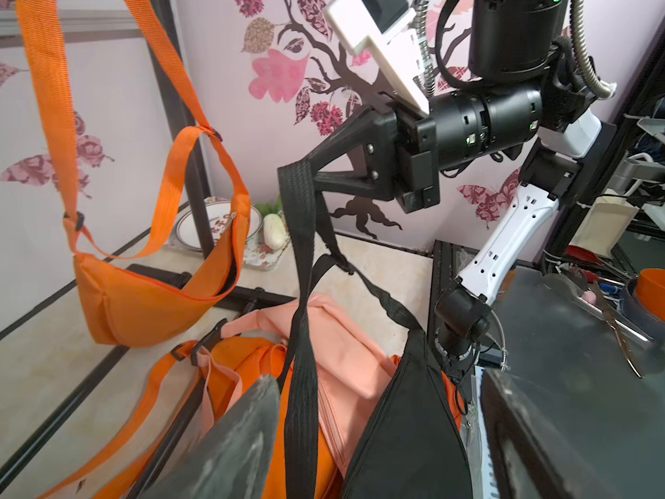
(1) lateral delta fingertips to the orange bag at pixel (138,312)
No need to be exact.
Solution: left: 12 inches
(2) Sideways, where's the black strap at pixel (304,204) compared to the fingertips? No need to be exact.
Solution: left: 2 inches
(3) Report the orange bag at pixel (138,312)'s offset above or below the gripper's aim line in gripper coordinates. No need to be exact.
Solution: down: 6 inches
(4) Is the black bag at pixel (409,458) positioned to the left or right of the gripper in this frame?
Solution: right
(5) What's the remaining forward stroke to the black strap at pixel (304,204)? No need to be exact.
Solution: ~5 inches
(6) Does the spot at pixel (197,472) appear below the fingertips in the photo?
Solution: yes
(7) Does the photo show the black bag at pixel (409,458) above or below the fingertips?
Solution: below
